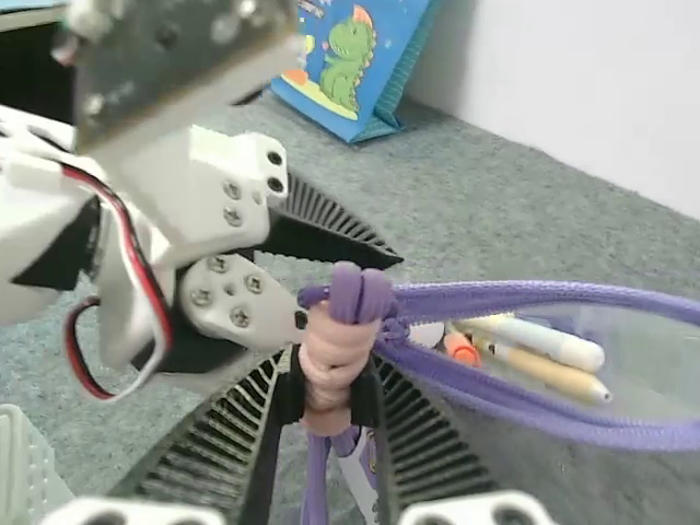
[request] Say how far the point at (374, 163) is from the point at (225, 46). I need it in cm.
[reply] 44.5 cm
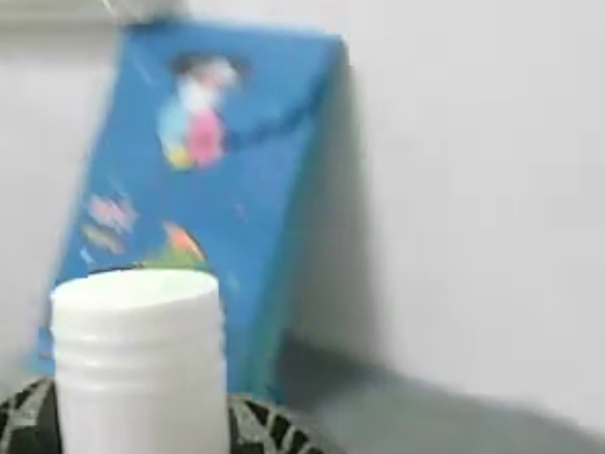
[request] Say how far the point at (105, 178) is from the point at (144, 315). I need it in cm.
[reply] 57.5 cm
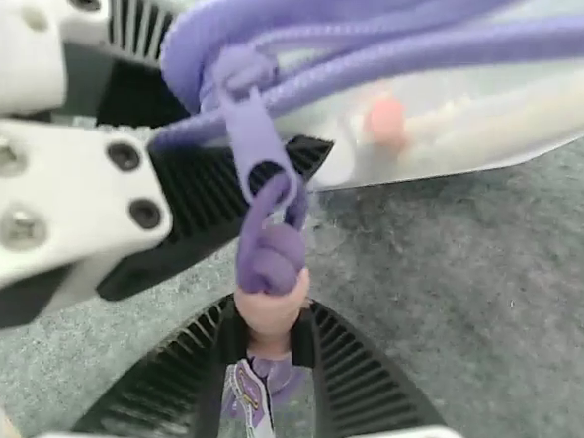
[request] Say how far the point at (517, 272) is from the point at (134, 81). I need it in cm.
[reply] 20.9 cm
